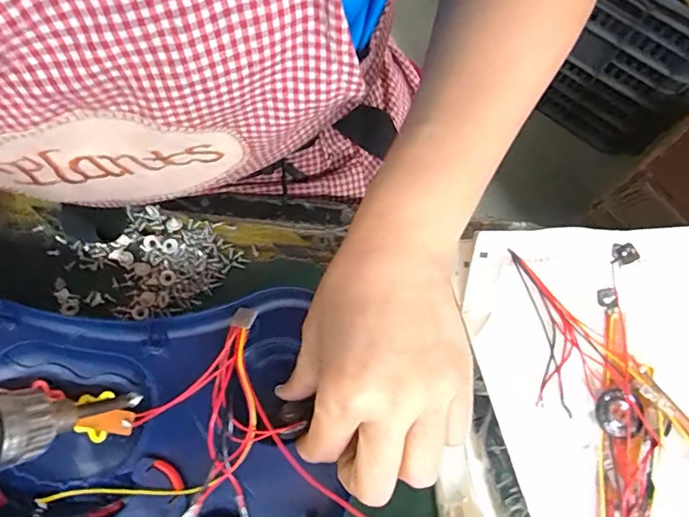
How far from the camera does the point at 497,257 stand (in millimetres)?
309

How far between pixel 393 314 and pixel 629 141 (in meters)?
1.073

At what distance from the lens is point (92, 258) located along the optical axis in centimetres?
32.4

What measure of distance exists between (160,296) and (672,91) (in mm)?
1009

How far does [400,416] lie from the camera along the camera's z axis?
0.206m

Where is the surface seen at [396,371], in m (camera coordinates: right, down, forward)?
(0.022, 0.048, 0.205)

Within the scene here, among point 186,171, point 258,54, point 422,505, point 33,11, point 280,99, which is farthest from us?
point 422,505

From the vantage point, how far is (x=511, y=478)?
284mm

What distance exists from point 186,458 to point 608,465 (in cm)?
23.7

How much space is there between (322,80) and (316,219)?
141 millimetres

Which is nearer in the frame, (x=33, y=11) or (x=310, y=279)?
(x=33, y=11)

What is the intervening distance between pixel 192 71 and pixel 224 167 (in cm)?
9.2

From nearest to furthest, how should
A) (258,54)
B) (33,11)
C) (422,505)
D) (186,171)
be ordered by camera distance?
(33,11), (258,54), (186,171), (422,505)

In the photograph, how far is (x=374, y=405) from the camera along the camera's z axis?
0.203 meters

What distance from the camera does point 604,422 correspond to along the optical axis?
28.3 cm

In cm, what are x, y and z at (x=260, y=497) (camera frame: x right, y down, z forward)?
(-4.5, 12.8, 26.2)

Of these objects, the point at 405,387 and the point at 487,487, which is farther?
the point at 487,487

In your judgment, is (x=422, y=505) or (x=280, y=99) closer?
(x=280, y=99)

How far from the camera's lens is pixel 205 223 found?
13.05 inches

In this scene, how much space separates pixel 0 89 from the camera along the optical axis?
16.5 centimetres

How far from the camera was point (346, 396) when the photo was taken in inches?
7.94

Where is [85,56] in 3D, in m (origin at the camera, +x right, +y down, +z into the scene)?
(-0.085, -0.066, 0.160)

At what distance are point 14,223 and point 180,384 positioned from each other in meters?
0.172
